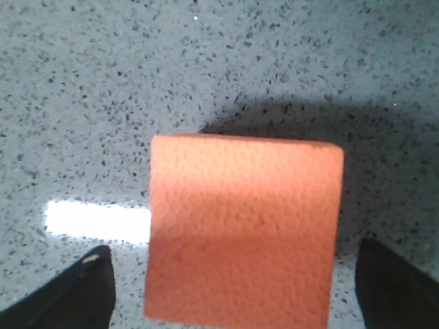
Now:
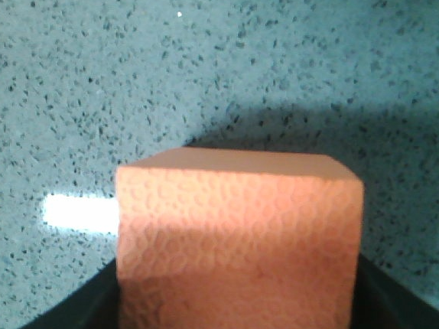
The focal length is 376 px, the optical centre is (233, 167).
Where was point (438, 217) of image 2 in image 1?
[416, 192]
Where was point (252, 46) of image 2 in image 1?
[258, 45]
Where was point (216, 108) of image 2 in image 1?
[227, 98]
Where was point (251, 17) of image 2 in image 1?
[257, 20]
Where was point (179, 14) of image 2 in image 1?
[195, 18]
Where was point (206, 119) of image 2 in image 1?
[218, 108]
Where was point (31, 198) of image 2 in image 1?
[64, 176]
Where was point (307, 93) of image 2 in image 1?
[304, 85]
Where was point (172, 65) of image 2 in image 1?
[190, 61]
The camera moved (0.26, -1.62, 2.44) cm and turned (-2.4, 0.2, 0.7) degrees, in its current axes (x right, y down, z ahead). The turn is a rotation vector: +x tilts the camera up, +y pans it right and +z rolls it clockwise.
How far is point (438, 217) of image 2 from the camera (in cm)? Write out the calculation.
In image 1: (416, 192)
Lens distortion: small
With the camera's turn undone = (416, 192) rotated by (2.4, -0.2, -0.7) degrees = (414, 174)
Shift in y = 174 - 217 = -43 px
Pixels from centre = 174 - 167 = 7 px
Depth = (focal length × move down - pixels from centre × move ahead) / shift = (376 × (-1.62) - 7 × 2.44) / (-43) = (-609.12 - 17.08) / (-43) = -626.2 / (-43) = 14.6 cm
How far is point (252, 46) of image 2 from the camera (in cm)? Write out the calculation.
In image 1: (258, 45)
Lens distortion: small
With the camera's turn undone = (258, 45) rotated by (2.4, -0.2, -0.7) degrees = (255, 27)
Shift in y = 27 - 46 = -19 px
Pixels from centre = 27 - 167 = -140 px
Depth = (focal length × move down - pixels from centre × move ahead) / shift = (376 × (-1.62) - (-140) × 2.44) / (-19) = (-609.12 - (-341.6)) / (-19) = -267.52 / (-19) = 14.1 cm
